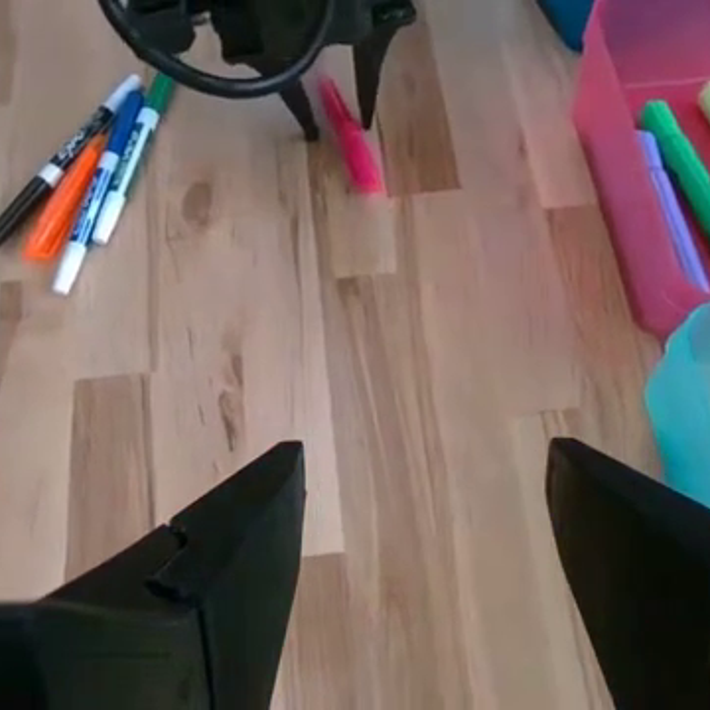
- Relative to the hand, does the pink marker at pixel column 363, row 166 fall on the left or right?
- Left for the pink marker at pixel column 363, row 166.
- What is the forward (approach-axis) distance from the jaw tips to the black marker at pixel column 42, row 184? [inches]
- I'd say 11.0 in.
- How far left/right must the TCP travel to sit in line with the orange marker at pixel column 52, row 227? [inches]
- Looks like 7.5 in to the left.
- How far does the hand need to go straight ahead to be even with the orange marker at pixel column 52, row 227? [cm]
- Roughly 25.9 cm.
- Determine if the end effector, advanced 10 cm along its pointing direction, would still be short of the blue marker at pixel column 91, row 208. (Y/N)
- Y.
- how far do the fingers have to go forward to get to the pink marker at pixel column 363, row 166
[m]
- The pink marker at pixel column 363, row 166: 0.293 m.
